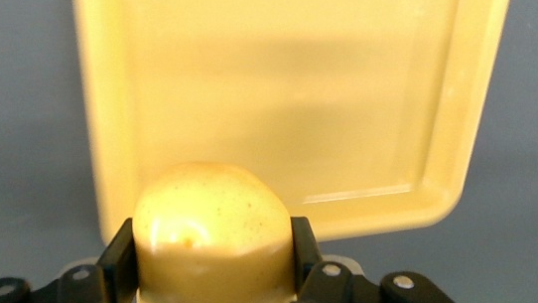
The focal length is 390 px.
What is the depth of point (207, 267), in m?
0.12
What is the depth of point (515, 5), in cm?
35.0
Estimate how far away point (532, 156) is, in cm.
41.9
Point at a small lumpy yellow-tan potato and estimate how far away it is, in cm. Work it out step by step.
Pixel: (213, 231)
Edge pixels: (137, 251), (292, 251)
Apparent size = 292 - 137 = 155 px
Actual size ≈ 5.3 cm
Distance from the camera = focal length · actual size / apparent size = 390 · 5.3 / 155 = 13.3 cm
